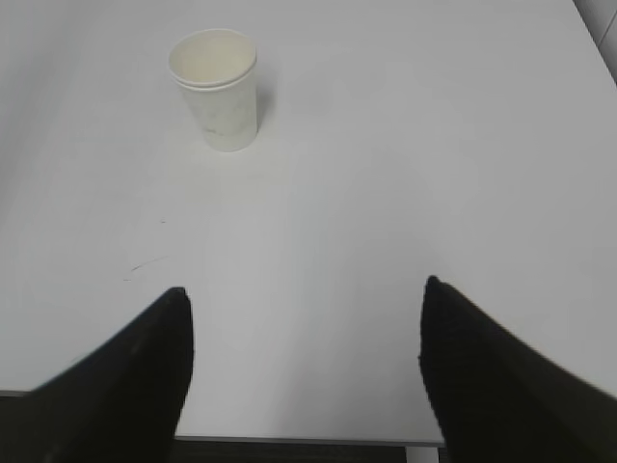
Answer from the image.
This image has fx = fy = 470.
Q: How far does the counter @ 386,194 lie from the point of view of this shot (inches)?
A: 15.8 inches
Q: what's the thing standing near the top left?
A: It's a plain white cup, wider at the top than at the base.
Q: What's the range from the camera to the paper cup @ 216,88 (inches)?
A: 14.7 inches
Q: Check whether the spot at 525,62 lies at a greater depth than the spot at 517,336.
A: Yes
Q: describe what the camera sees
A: A white cup stands on a mostly bare white tabletop, with two dark gripper fingers reaching in from the bottom corners.
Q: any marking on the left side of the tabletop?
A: a faint, thin curved line
